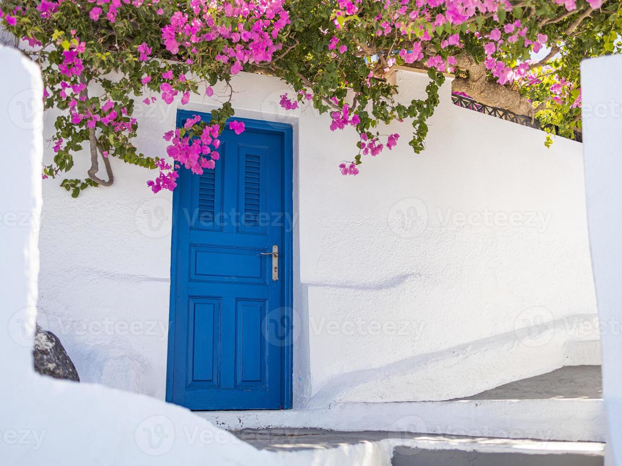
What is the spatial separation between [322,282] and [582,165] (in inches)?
113

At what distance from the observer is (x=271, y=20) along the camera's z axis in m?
4.18

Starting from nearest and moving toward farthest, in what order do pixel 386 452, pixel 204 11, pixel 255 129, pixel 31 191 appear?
pixel 31 191 → pixel 386 452 → pixel 204 11 → pixel 255 129

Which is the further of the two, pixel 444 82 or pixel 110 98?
pixel 444 82

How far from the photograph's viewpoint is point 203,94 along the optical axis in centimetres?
472

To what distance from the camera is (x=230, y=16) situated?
13.0ft

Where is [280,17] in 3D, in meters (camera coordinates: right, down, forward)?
(-0.19, -1.32, 4.09)

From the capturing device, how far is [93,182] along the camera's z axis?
4292 millimetres

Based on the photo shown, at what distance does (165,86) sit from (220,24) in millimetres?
505

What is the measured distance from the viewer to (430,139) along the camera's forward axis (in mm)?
5347

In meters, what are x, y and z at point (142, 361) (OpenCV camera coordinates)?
(-1.04, 0.80, 4.15)

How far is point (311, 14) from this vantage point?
418cm

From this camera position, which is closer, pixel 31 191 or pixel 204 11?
pixel 31 191

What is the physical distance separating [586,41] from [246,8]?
213 centimetres

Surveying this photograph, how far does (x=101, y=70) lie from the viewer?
4.36 m

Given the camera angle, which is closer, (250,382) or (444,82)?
(250,382)

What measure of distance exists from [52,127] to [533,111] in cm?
388

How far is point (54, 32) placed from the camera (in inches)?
147

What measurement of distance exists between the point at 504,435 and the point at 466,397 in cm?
124

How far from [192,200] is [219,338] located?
3.23ft

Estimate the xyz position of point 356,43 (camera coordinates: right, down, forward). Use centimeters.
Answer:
(30, -125, 440)

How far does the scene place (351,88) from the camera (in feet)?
16.3

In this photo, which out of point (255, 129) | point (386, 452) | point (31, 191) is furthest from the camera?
point (255, 129)
